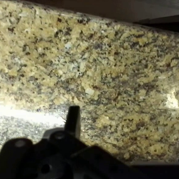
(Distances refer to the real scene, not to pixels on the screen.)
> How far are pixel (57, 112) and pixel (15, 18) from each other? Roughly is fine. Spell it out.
nineteen centimetres
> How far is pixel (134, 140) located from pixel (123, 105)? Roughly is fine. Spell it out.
eight centimetres
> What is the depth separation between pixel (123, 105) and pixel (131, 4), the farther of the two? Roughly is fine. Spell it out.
seventy-six centimetres
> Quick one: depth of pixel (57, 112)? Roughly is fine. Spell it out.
forty-four centimetres
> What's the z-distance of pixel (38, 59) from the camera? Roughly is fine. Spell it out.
forty-one centimetres
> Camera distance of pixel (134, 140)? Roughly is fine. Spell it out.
forty-five centimetres
